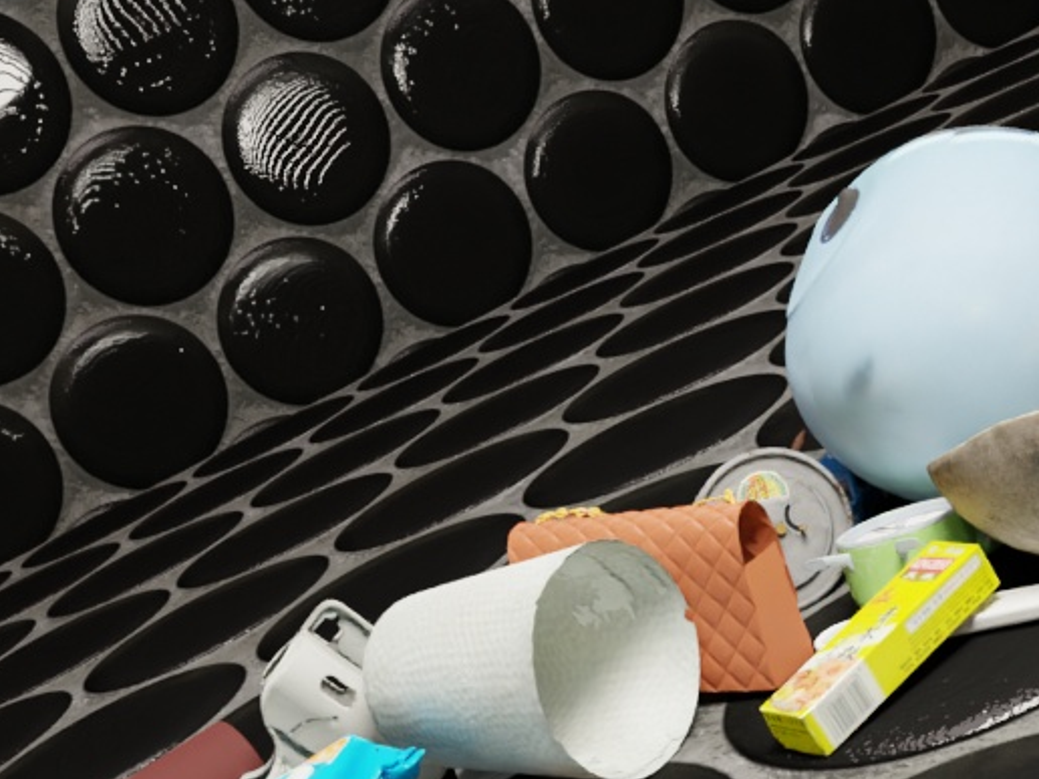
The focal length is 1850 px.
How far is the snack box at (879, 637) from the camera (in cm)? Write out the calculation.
Endpoints: (778, 742), (980, 546)
Real size ≈ 15.0 cm
Apparent size = √((980 − 778)² + (742 − 546)²) = 281 px
Distance from the camera = focal length × real size / apparent size = 1850 × 15.0 / 281 = 98.8 cm
